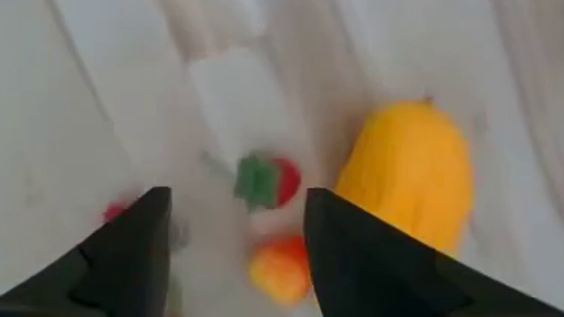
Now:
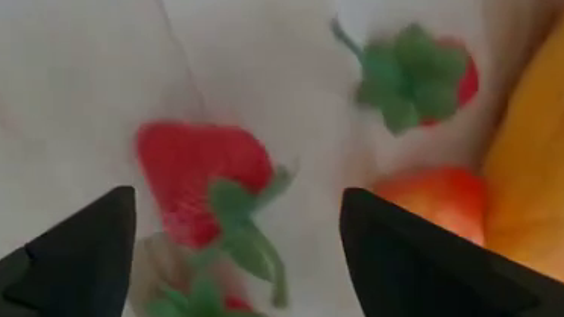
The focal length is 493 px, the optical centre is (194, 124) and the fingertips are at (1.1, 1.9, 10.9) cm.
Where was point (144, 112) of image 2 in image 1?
[110, 195]
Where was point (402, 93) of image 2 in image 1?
[254, 188]
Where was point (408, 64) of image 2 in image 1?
[258, 170]
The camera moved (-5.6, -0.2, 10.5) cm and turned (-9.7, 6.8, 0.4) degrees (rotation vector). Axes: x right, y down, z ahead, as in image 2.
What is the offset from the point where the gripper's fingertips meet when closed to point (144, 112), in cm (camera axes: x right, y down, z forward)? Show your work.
Same point in image 1: (110, 195)
Lens distortion: small
Corrected for the turn = (110, 195) rotated by (9.7, -6.8, -0.4) degrees = (50, 113)
Parallax in x = 50 - 144 = -94 px
Pixels from centre = 50 - 194 = -144 px
Depth = (focal length * move right - pixels from centre * move ahead) / parallax = (493 * (-5.6) - (-144) * 10.5) / (-94) = (-2760.8 - (-1512)) / (-94) = -1248.8 / (-94) = 13.3 cm
Right of the camera = (x - centre x) * depth / focal length = (144 - 194) * 13.3 / 493 = -1.3 cm
Down from the camera = (y - centre y) * depth / focal length = (112 - 124) * 13.3 / 493 = -0.3 cm
From the fingertips = (right, down, depth) - fingertips = (-1.3, -0.3, 13.3) - (1.1, 1.9, 10.9) = (-2.4, -2.2, 2.4) cm
Is that point where the fingertips would close? no
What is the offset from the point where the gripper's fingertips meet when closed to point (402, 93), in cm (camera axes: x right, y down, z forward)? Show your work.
Same point in image 1: (254, 188)
Lens distortion: small
Corrected for the turn = (254, 188) rotated by (9.7, -6.8, -0.4) degrees = (195, 104)
Parallax in x = 195 - 402 = -207 px
Pixels from centre = 195 - 194 = 1 px
Depth = (focal length * move right - pixels from centre * move ahead) / parallax = (493 * (-5.6) - 1 * 10.5) / (-207) = (-2760.8 - 10.5) / (-207) = -2771.3 / (-207) = 13.4 cm
Right of the camera = (x - centre x) * depth / focal length = (402 - 194) * 13.4 / 493 = 5.7 cm
Down from the camera = (y - centre y) * depth / focal length = (93 - 124) * 13.4 / 493 = -0.8 cm
From the fingertips = (right, down, depth) - fingertips = (5.7, -0.8, 13.4) - (1.1, 1.9, 10.9) = (4.6, -2.7, 2.5) cm
Is that point where the fingertips would close? no
